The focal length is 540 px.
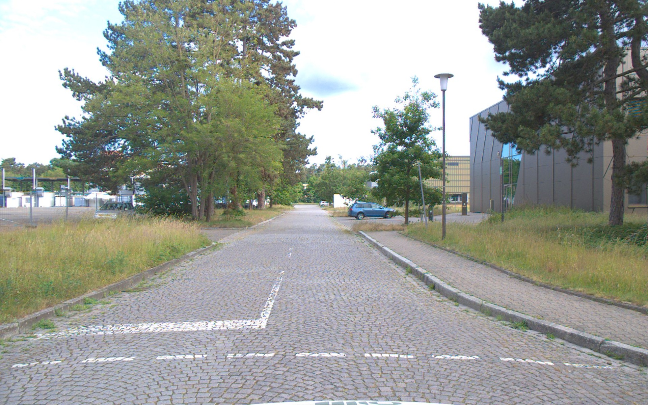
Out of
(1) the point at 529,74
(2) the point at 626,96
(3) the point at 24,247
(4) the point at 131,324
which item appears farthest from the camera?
(1) the point at 529,74

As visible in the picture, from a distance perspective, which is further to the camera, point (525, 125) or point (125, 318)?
point (525, 125)

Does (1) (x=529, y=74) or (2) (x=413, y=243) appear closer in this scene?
(2) (x=413, y=243)

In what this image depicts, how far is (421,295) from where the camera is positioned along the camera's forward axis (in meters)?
9.57

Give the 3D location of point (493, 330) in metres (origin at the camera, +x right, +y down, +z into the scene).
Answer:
(2.07, 1.58, 6.88)

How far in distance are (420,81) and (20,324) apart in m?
26.6

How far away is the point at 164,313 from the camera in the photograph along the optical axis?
25.7 feet

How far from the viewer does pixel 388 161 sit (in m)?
28.1

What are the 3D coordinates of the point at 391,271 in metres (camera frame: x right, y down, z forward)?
(1.46, 1.62, 12.79)

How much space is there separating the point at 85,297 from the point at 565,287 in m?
8.00

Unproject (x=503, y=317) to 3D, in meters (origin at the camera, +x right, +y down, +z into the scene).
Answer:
(2.48, 1.61, 7.76)

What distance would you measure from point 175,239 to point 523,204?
2648 cm

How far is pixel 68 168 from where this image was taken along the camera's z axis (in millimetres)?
37293

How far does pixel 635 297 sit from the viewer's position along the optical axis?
26.2ft

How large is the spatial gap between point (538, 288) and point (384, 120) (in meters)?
21.2

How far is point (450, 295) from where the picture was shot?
31.8 feet

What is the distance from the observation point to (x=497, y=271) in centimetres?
1137

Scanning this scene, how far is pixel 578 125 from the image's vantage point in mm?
16608

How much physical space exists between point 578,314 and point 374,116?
23.7 m

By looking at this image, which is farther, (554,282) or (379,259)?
(379,259)

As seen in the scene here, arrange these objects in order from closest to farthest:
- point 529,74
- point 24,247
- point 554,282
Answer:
1. point 554,282
2. point 24,247
3. point 529,74

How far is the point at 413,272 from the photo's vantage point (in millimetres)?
12792

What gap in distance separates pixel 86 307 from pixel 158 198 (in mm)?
26597
